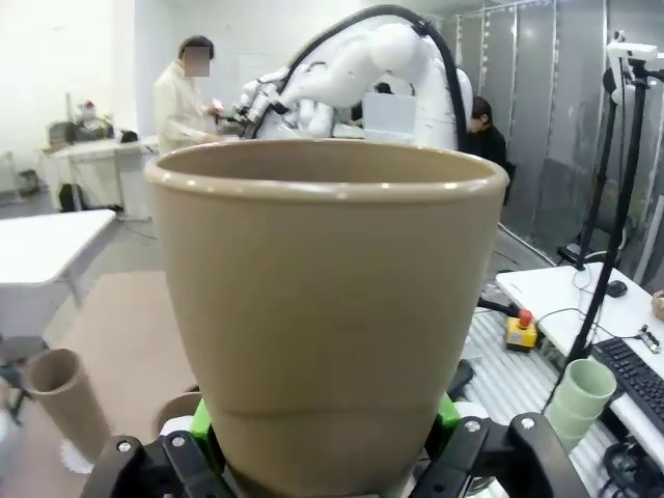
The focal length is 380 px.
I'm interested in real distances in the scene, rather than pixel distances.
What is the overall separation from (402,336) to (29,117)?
5.201m

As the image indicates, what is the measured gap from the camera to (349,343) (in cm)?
6.3

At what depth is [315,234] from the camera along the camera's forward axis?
0.173 ft

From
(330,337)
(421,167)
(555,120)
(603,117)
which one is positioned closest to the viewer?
(330,337)

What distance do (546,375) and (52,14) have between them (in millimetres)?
5369

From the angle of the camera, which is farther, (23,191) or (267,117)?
(23,191)

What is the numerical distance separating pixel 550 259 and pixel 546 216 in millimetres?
370

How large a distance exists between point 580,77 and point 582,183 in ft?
2.679

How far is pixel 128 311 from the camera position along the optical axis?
73.2cm

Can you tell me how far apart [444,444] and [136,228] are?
3.639 metres

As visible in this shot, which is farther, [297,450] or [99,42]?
[99,42]

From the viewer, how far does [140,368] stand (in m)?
0.587

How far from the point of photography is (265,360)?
65 mm

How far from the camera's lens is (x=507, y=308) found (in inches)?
35.64

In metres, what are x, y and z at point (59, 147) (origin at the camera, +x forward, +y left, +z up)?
(3.045, 2.703, 1.110)

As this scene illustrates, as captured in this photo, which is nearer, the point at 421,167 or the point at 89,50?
the point at 421,167

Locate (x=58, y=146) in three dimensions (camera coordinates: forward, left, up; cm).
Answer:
(309.6, 276.6, 114.2)

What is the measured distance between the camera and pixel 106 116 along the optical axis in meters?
3.554

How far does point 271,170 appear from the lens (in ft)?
0.354

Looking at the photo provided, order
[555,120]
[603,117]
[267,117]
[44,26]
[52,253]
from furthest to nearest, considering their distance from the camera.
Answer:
[44,26] > [555,120] > [603,117] > [52,253] > [267,117]

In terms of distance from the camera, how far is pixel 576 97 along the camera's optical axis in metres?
2.213

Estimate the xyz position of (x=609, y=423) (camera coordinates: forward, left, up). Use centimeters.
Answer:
(58.5, -61.2, -35.9)

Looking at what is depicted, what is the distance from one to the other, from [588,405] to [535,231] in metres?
2.988
